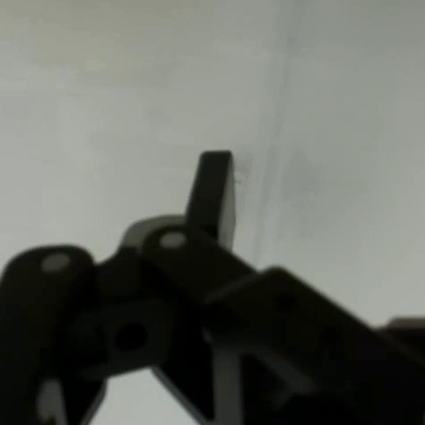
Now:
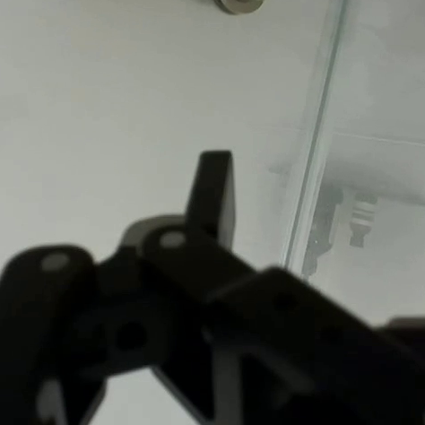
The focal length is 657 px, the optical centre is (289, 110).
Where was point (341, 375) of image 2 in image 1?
on the gripper
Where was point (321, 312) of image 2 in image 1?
on the gripper
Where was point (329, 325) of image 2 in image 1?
on the gripper
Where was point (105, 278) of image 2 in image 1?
on the gripper
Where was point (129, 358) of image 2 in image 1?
on the gripper
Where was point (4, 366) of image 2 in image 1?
on the gripper
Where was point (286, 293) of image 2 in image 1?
on the gripper
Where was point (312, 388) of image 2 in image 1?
on the gripper
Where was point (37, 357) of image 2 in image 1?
on the gripper
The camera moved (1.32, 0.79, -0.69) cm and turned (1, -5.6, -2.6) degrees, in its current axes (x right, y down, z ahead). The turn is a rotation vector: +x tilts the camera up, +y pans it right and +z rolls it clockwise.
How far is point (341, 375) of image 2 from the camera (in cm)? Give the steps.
In image 1: it moves with the camera, so can't triangulate
Depth ≈ 7.7 cm
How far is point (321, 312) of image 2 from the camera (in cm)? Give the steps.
In image 1: it moves with the camera, so can't triangulate
Depth ≈ 8.9 cm
